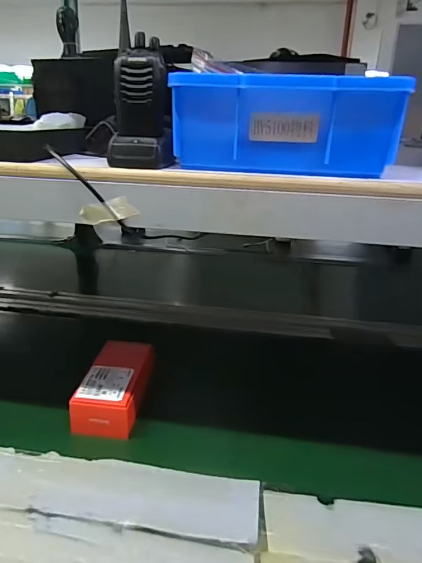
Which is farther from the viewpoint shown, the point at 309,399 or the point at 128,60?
the point at 309,399

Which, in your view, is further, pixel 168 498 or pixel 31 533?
pixel 168 498

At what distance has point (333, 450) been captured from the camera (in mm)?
834

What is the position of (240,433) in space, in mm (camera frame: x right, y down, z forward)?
(61, 320, 904)

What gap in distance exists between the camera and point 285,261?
155.0 centimetres

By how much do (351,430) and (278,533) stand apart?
1.214 ft

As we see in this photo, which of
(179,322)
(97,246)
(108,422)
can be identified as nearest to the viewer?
(108,422)

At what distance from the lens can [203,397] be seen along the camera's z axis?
0.93 meters

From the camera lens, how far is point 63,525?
504 millimetres

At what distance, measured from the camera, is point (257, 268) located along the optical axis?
158.8 centimetres

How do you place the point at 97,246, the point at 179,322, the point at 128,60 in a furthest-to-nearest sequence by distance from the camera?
the point at 97,246 > the point at 179,322 > the point at 128,60

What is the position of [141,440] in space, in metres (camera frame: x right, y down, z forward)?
(-0.147, 0.328, 0.877)

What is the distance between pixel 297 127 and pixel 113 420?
0.49m

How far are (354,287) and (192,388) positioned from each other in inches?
40.34

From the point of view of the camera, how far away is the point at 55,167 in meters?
0.43

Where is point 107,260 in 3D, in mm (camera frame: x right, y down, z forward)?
(-444, -95, 1701)

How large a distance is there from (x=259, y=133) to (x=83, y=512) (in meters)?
0.50

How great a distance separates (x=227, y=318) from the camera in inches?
37.94

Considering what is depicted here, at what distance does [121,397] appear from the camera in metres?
0.64

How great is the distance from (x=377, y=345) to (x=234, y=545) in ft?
1.57

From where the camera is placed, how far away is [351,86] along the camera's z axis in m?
0.38

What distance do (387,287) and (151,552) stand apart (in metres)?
1.41

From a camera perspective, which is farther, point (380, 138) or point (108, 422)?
point (108, 422)
